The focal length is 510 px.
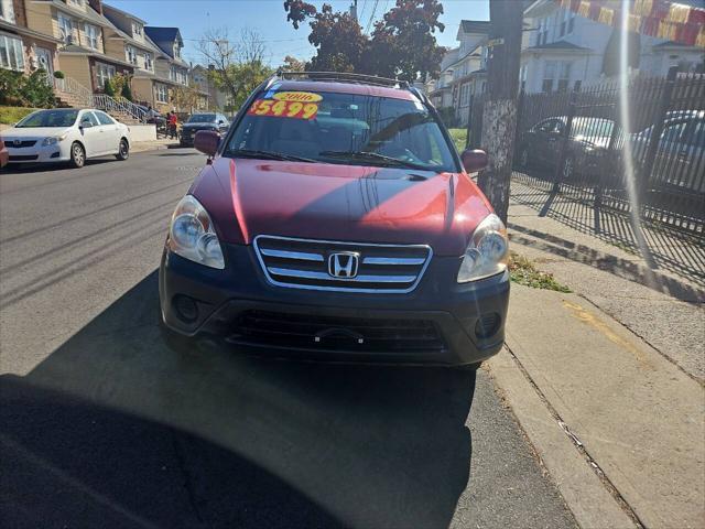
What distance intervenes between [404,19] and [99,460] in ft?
128

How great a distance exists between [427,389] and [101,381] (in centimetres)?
197

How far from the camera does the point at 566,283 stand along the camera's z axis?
519 centimetres

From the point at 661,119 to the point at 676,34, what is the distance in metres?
3.64

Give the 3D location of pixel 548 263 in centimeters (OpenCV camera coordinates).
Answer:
(227, -1, 586)

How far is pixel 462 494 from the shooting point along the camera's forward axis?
2.31 m

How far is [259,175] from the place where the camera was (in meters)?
3.07

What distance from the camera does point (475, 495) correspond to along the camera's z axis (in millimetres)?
2309

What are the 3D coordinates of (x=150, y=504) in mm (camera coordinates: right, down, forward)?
(-848, 1005, 2121)

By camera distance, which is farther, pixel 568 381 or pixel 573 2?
pixel 573 2

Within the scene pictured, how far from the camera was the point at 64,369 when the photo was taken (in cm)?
312

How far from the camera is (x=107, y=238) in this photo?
6.27 metres

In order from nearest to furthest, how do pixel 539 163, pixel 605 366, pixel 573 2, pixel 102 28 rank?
1. pixel 605 366
2. pixel 573 2
3. pixel 539 163
4. pixel 102 28

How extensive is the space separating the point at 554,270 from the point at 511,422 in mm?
3161

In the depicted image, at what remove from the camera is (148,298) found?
4.35 m

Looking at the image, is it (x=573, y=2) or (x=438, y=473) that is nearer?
(x=438, y=473)

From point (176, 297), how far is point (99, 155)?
14113mm

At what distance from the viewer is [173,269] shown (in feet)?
8.42

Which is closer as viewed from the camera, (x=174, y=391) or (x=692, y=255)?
(x=174, y=391)

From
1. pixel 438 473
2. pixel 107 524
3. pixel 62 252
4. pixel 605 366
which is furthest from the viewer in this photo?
pixel 62 252

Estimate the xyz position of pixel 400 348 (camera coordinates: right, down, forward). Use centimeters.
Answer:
(24, 42, 254)

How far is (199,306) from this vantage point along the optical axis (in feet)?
8.18

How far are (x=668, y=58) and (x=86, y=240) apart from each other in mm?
30831
